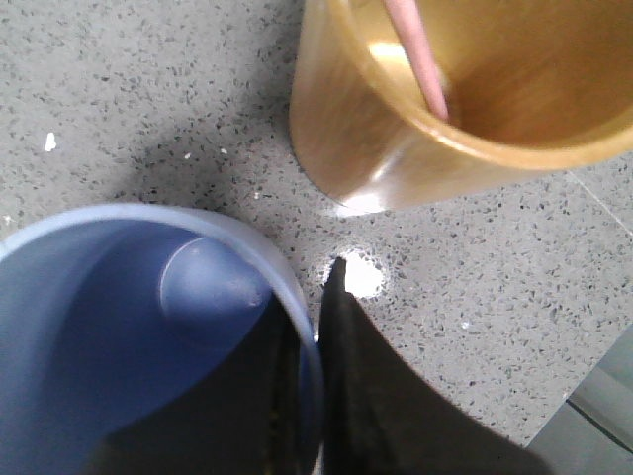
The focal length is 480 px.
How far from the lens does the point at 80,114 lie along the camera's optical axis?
20.4 centimetres

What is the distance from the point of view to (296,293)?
0.362 feet

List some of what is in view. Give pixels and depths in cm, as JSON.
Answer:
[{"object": "cup", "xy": [120, 327], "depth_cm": 15.2}]

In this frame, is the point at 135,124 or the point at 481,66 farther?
the point at 135,124

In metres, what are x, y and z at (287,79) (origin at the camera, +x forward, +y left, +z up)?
(0.214, 0.013, 0.060)

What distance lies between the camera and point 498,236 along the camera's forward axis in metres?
0.221

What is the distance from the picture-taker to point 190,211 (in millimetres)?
97

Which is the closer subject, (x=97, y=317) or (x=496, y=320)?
(x=97, y=317)

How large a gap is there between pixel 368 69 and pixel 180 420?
0.062 meters

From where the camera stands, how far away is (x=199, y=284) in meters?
0.191

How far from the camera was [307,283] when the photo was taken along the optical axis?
21.1 centimetres

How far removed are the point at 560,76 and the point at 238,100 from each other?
0.126m

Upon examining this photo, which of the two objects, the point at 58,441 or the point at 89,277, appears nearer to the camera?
the point at 58,441

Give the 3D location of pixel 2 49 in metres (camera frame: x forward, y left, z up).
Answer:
(0.203, 0.131, 0.069)

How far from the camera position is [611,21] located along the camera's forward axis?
12.1 cm

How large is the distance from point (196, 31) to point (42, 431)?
16.4 cm

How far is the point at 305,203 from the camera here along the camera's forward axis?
21.2cm

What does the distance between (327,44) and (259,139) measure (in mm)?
123
